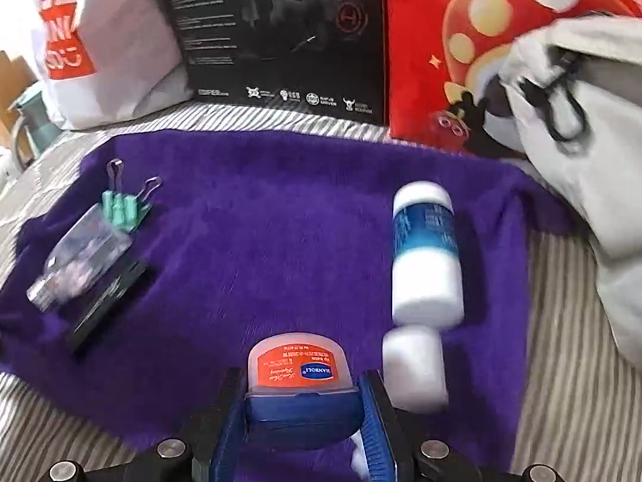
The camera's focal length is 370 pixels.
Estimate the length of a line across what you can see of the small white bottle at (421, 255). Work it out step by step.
True span ~ 3.2 cm
Edges: (394, 255), (458, 255)
Apparent span = 458 - 394 = 64 px
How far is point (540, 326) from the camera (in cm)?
17.9
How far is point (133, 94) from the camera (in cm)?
32.4
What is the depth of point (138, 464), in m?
0.069
